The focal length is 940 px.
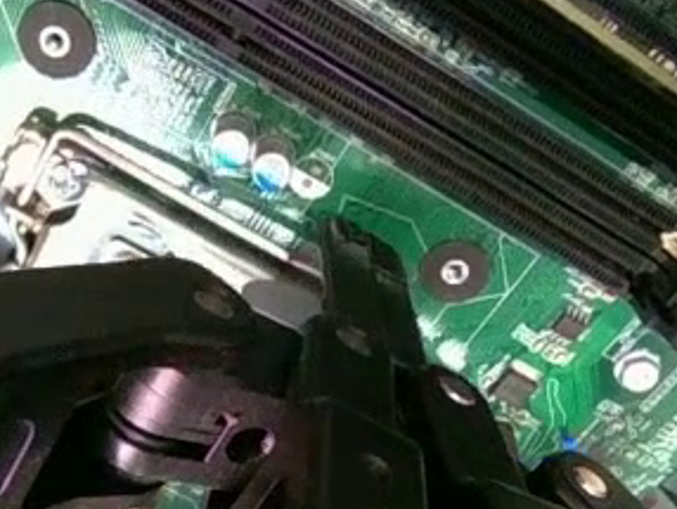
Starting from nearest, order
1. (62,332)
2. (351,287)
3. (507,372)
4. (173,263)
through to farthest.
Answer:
(62,332), (173,263), (351,287), (507,372)

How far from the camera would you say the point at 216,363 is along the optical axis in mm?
110

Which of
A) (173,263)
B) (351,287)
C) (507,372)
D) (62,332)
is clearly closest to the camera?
(62,332)

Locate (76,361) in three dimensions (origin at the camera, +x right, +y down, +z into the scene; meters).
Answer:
(-0.026, 0.011, 0.092)

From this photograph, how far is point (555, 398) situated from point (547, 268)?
27mm

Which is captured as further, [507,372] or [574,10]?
[507,372]

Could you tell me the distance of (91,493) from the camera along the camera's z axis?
0.347ft

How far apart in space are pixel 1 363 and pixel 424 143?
0.279 ft

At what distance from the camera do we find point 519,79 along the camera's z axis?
149 mm

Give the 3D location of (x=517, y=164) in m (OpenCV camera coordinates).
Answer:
(0.028, -0.014, 0.152)

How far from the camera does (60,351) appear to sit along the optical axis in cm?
9.0

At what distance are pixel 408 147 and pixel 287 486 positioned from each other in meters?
0.073

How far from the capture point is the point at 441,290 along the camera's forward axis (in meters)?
0.166

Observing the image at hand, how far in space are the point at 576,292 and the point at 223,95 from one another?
69mm

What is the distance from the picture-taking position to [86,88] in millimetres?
149

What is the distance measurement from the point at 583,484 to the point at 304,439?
0.043m

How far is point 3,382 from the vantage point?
3.25 inches

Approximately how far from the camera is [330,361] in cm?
11.5

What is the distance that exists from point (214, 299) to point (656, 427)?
0.100 metres

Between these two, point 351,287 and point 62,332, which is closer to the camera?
point 62,332

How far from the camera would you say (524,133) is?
151 millimetres

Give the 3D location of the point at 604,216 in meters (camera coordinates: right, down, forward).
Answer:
(0.043, -0.006, 0.155)

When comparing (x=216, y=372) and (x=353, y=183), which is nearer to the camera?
(x=216, y=372)
